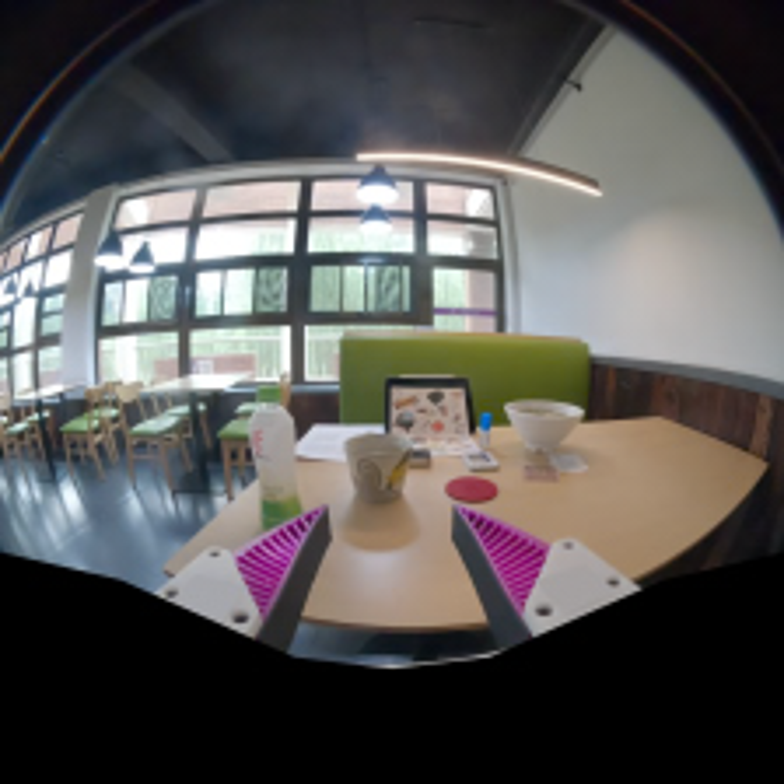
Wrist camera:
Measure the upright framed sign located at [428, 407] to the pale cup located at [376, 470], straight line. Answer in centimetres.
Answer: Approximately 45.2 cm.
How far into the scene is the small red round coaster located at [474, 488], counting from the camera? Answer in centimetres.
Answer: 49.3 cm, roughly.
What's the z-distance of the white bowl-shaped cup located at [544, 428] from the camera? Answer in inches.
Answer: About 23.7 in.
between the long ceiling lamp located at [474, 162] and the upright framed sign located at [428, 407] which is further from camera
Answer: The long ceiling lamp is more distant.
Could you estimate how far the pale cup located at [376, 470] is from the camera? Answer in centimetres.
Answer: The camera is 43.7 cm from the pale cup located at [376, 470].
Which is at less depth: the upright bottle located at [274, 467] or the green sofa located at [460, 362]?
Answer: The upright bottle is nearer the lens.
